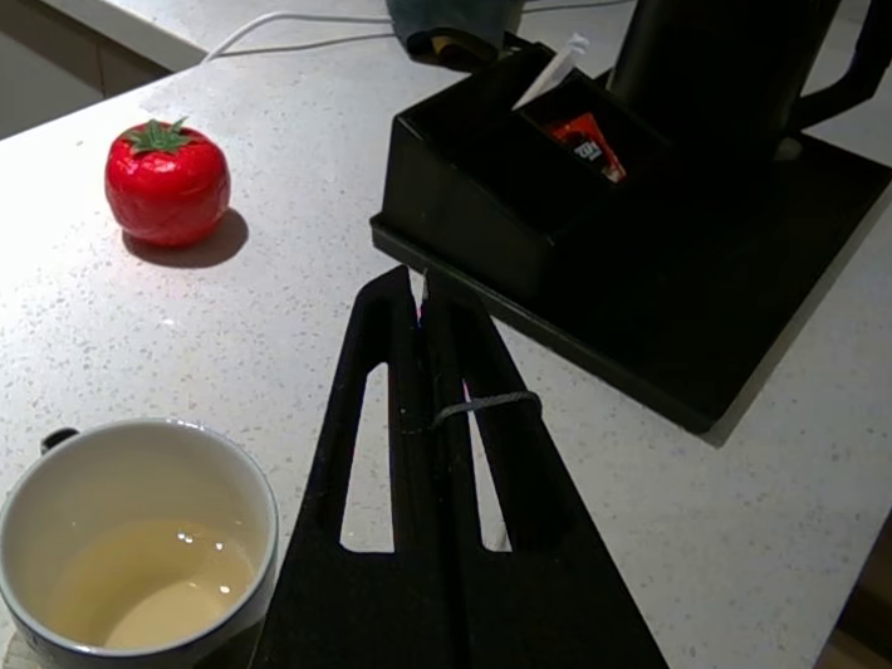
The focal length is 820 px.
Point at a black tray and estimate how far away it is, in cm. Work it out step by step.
Pixel: (655, 269)
Edges: (439, 93), (799, 305)
Size in pixels = √((799 − 439)² + (305 − 93)²) = 418 px
Real size ≈ 25.9 cm
Depth = focal length × real size / size in pixels = 820 × 25.9 / 418 = 50.8 cm
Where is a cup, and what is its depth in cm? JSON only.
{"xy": [141, 473], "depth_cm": 30.3}
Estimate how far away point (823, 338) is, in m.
0.501
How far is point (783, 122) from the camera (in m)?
0.567
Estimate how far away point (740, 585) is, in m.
0.377
